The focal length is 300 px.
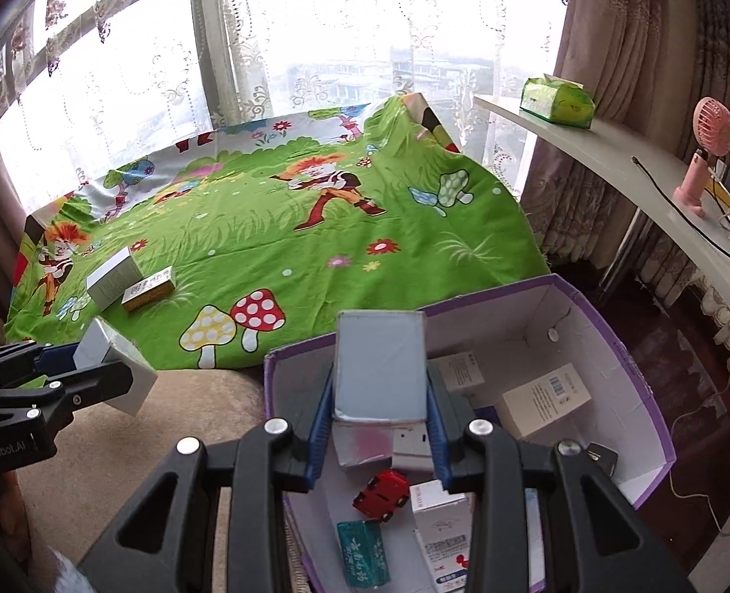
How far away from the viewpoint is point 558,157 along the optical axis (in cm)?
71.8

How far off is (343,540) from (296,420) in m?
0.211

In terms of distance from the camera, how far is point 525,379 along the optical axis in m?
0.315

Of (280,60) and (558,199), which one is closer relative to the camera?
(280,60)

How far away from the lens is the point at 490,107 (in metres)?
0.487

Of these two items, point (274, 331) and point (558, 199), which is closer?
point (274, 331)

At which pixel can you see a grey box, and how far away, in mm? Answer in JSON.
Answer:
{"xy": [379, 365], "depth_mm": 103}

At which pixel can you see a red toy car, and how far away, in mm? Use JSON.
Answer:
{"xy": [382, 496], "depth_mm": 221}

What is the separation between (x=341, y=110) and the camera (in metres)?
0.644

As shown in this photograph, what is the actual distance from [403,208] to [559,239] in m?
0.907

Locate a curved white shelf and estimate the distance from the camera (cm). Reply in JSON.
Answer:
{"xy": [620, 152], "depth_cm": 34.6}

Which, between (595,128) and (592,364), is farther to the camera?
(595,128)

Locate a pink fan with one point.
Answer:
(708,148)

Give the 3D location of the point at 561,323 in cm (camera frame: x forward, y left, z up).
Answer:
(28.5, -21.9, -3.1)

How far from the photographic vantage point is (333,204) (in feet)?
1.324

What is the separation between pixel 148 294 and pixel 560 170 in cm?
106.5

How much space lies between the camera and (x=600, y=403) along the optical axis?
9.06 inches

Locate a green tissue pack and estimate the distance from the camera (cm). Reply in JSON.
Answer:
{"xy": [557, 103], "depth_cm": 37.3}

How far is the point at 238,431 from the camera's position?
18.1 centimetres

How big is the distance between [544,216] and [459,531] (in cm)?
101.9

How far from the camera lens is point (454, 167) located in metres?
0.362

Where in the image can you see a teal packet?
[365,554]

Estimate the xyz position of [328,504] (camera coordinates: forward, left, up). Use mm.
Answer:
(241, 38, -201)
